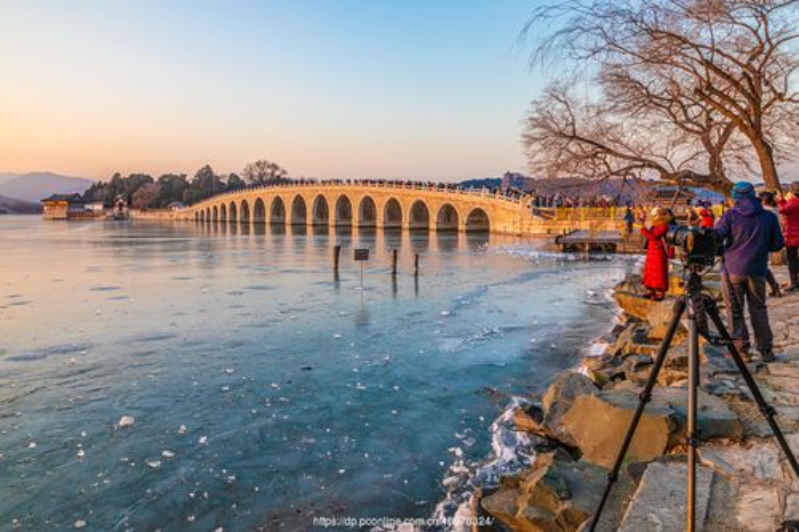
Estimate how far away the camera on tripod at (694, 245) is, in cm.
332.8
